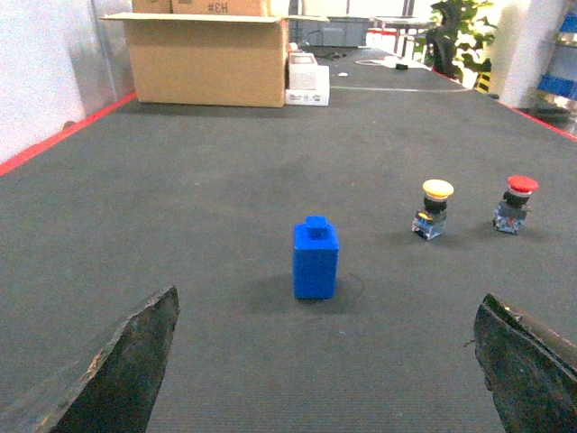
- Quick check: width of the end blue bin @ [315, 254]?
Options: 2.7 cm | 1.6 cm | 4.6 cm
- 4.6 cm
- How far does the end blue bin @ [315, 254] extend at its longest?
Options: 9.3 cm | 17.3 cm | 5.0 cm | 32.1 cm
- 9.3 cm
